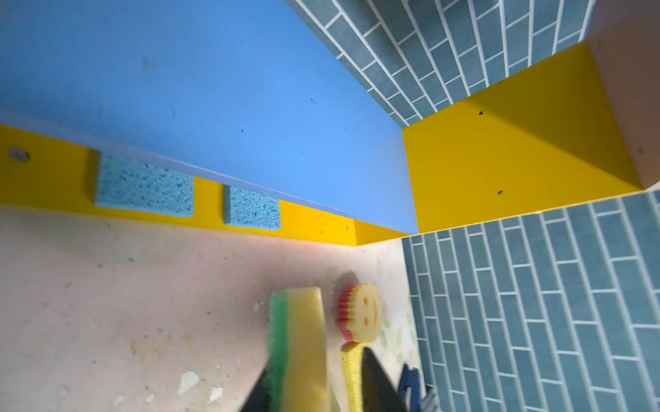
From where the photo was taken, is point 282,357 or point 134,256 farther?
point 134,256

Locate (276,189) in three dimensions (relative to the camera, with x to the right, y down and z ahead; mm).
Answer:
(-36, -26, 183)

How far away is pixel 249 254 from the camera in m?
0.316

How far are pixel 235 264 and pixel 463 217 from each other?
359 mm

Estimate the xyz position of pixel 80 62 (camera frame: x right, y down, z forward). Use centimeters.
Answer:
(-11.1, -7.1, 10.7)

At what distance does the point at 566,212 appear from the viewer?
1.802 feet

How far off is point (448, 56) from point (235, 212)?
1.785 ft

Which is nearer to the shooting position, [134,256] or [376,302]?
[134,256]

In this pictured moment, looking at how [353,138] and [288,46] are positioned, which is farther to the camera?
[353,138]

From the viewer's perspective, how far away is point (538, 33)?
0.466 metres

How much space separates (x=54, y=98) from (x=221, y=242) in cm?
20.4

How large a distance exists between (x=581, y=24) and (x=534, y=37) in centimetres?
7.8

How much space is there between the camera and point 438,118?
42.2 cm

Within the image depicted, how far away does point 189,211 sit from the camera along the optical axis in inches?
9.57

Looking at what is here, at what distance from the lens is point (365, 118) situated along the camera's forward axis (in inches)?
13.42

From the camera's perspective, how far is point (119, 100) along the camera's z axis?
4.57 inches

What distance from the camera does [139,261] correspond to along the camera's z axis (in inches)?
8.84

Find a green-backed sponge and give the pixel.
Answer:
(299, 349)
